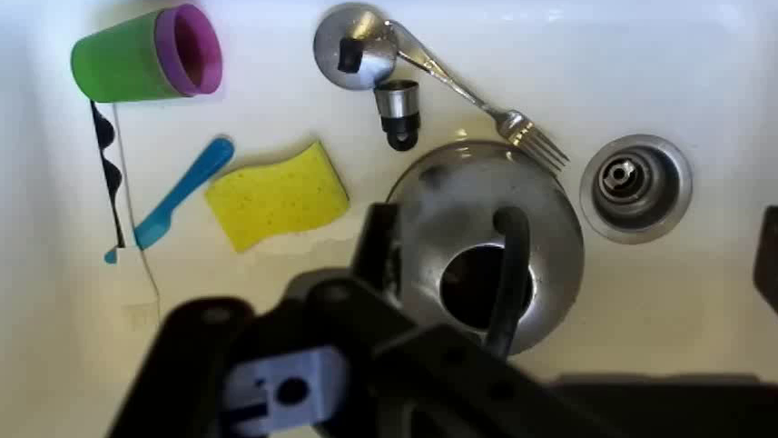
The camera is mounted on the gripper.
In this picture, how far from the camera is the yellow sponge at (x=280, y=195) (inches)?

Approximately 24.1 in.

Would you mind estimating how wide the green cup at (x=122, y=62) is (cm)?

Approximately 6.7 cm.

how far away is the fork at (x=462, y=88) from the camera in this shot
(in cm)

Approximately 60.7 cm.

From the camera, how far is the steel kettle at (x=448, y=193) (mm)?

Approximately 562 mm.

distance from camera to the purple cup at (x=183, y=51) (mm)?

Approximately 554 mm.

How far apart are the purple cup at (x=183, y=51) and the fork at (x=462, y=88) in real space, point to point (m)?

Approximately 0.240 m.

